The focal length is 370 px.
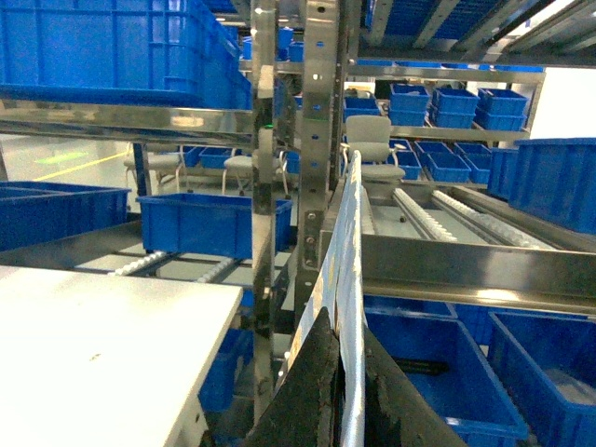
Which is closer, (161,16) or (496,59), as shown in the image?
(161,16)

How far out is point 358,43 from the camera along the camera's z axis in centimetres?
116.8

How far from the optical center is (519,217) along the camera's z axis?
0.903 metres

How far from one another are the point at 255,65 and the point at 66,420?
56.2 cm

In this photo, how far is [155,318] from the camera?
66.0 centimetres

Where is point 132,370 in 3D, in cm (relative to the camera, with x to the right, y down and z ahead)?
(-25.0, 20.0, 53.8)

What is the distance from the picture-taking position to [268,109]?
2.051 ft

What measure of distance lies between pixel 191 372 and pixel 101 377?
0.122m

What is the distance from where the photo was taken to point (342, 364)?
0.089m

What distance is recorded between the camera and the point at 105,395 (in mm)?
494

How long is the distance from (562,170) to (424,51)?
658 mm

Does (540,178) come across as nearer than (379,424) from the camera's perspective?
No

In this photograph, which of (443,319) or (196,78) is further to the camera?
(443,319)

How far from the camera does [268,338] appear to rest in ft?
2.608

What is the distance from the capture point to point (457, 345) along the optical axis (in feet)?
3.640

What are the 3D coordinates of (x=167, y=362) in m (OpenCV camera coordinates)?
(-0.206, 0.195, 0.556)

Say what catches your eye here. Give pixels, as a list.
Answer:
- bag [349, 234]

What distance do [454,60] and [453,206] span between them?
19.40 inches
